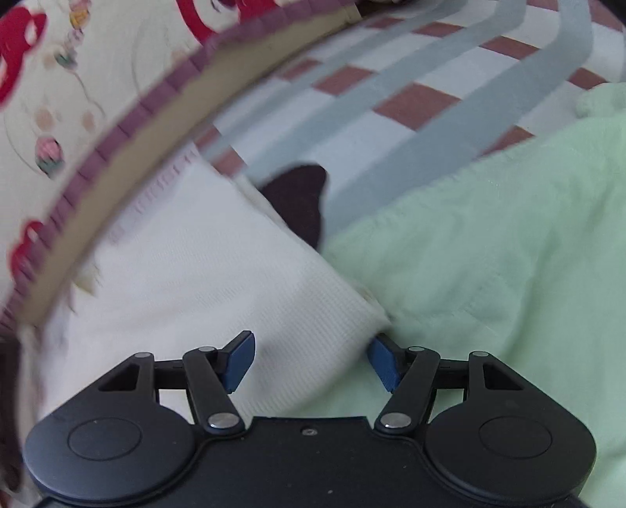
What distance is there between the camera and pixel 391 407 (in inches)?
2.41

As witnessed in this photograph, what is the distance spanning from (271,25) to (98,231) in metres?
0.53

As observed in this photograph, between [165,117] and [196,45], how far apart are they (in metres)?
0.14

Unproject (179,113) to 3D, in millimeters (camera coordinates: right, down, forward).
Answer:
(-235, -289, 436)

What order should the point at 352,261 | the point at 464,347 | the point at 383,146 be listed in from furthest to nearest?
the point at 383,146 > the point at 352,261 > the point at 464,347

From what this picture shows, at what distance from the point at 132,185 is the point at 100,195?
7.1 centimetres

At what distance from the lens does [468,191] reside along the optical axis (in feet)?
0.54

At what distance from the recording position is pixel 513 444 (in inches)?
1.65

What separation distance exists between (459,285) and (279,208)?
170mm

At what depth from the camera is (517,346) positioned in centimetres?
11.7

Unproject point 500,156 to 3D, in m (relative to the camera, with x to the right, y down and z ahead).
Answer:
(0.143, -0.086, 0.167)

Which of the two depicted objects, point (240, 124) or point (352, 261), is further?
point (240, 124)

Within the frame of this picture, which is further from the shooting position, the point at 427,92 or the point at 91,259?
the point at 91,259

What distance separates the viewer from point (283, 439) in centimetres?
5.2

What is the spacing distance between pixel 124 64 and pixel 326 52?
353mm

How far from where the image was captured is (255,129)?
0.35 metres

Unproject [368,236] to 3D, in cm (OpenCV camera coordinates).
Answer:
(4.1, -2.4, 19.3)

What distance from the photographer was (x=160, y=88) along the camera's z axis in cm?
38.4

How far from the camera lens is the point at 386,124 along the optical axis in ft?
0.79

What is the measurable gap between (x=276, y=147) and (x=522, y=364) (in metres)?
0.30

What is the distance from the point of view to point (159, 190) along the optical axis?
16.21 inches

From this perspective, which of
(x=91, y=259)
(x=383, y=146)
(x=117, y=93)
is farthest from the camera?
(x=91, y=259)

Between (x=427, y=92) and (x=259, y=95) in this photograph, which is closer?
(x=427, y=92)
